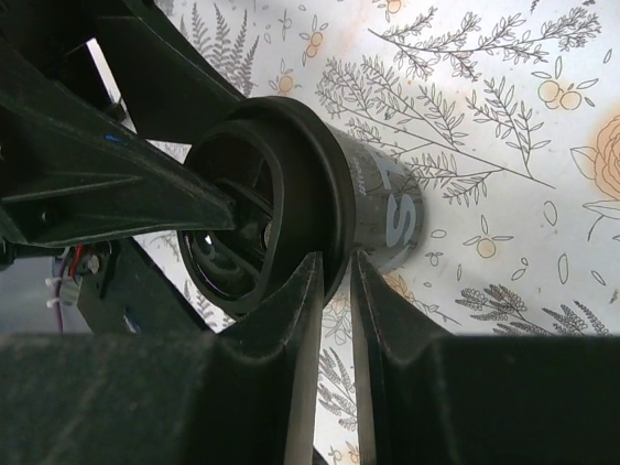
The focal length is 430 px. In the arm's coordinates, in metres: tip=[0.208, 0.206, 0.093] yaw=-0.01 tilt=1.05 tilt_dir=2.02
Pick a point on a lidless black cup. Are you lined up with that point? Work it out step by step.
Lidless black cup: at (308, 188)
Where the gripper would land, going straight down: (337, 261)
Error right in the picture ≈ -0.002 m
Error up in the picture ≈ 0.024 m
Picture right, in the arm's axes = (cos(yaw), sin(yaw)) = (cos(-0.01), sin(-0.01)) = (1.000, -0.010)
Picture up, in the arm's axes = (-sin(yaw), cos(yaw)) = (0.010, 1.000)
Move = error right · picture right + error up · picture up = -0.002 · (1.000, -0.010) + 0.024 · (0.010, 1.000) = (-0.002, 0.024) m
Goal = tip + move = (0.208, 0.206) + (-0.002, 0.024) = (0.206, 0.230) m
Distance to move = √((-0.002)² + 0.024²) = 0.024 m
Lined up (within 0.02 m)? 0.024 ≥ 0.02, so no
